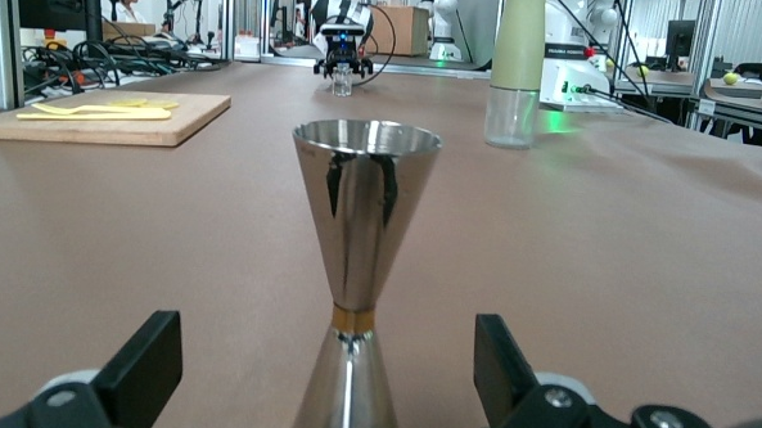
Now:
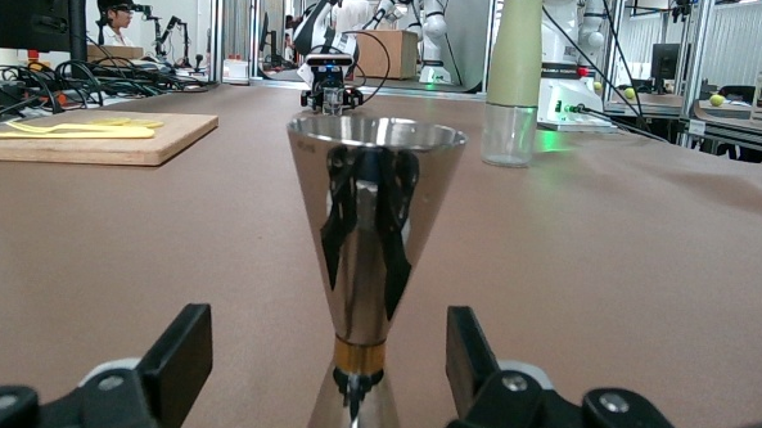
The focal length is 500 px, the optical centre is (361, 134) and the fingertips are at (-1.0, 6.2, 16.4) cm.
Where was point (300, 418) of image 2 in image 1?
[305, 372]
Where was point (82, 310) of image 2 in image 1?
[115, 279]
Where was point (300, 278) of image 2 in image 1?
[307, 253]
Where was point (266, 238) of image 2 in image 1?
[277, 216]
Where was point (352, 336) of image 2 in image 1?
[347, 303]
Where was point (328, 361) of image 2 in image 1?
[328, 324]
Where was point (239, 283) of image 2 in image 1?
[253, 257]
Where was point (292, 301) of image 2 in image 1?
[300, 274]
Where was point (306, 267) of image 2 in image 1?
[312, 244]
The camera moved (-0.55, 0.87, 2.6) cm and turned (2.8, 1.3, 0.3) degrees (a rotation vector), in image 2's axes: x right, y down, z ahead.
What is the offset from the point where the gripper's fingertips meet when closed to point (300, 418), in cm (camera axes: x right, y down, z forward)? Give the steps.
Same point in image 1: (305, 372)
Lens distortion: small
With the camera's turn undone = (305, 372) rotated by (-2.8, -1.3, -0.3) degrees = (293, 404)
Parallax in y = 404 − 418 = -14 px
Pixels from centre = 404 − 134 = 270 px
Depth = (focal length × move down − pixels from centre × move ahead) / parallax = (500 × 0.87 − 270 × 2.6) / (-14) = (435 − 702) / (-14) = -267 / (-14) = 19.1 cm
Right of the camera ≈ -2.4 cm
Down from the camera ≈ 11.0 cm
Offset = (right, down, depth) − fingertips = (-2.4, 11.0, 19.1) − (-1.0, 6.2, 16.4) = (-1.4, 4.8, 2.7) cm
Between the fingers? no
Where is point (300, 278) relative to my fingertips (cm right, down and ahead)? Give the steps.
Same point in image 1: (307, 253)
Lens distortion: small
With the camera's turn undone = (307, 253) rotated by (-2.8, -1.3, -0.3) degrees = (295, 280)
Parallax in x = 295 − 300 = -5 px, too small to triangulate
Estimated depth ≈ 29.9 cm
Right of the camera = (x − centre x) × depth / focal length = (300 − 361) × 29.9 / 500 = -3.6 cm
Down from the camera = (y − centre y) × depth / focal length = (278 − 134) × 29.9 / 500 = 8.6 cm
Offset = (right, down, depth) − fingertips = (-3.6, 8.6, 29.9) − (-1.0, 6.2, 16.4) = (-2.6, 2.4, 13.5) cm
Between the fingers? no
